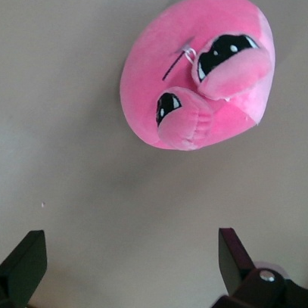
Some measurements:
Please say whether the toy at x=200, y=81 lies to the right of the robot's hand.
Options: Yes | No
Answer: Yes
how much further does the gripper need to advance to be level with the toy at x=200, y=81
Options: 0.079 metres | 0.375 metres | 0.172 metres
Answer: 0.079 metres
